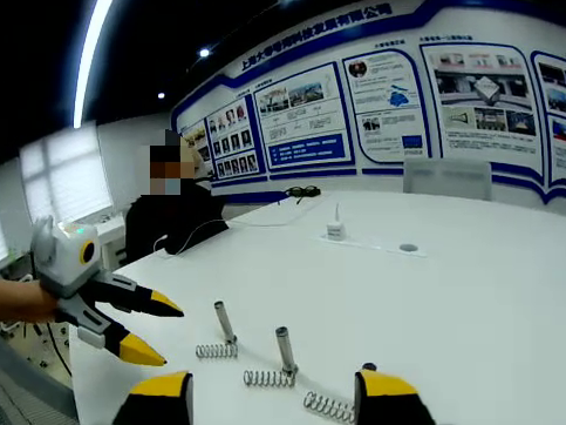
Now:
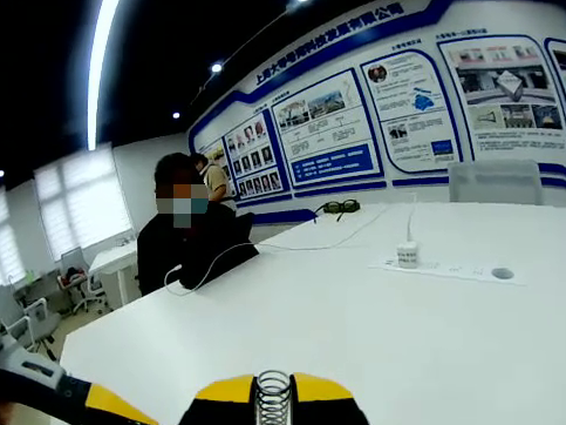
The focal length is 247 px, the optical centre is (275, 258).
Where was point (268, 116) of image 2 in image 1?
[250, 101]
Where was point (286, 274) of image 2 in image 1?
[246, 243]
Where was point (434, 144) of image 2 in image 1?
[404, 139]
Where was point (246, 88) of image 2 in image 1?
[231, 73]
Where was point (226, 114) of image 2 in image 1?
[210, 96]
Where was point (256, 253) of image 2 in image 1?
[226, 227]
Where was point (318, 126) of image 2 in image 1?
[296, 113]
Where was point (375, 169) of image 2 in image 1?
[347, 157]
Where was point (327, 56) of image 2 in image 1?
[312, 49]
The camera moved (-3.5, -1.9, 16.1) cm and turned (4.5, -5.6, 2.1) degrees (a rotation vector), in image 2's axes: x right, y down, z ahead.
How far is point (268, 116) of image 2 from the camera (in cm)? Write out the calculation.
Same point in image 1: (250, 101)
Lens distortion: too large to triangulate
Estimated depth ≈ 267.3 cm
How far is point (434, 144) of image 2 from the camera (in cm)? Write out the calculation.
Same point in image 1: (404, 139)
Lens distortion: too large to triangulate
Estimated depth ≈ 152.6 cm
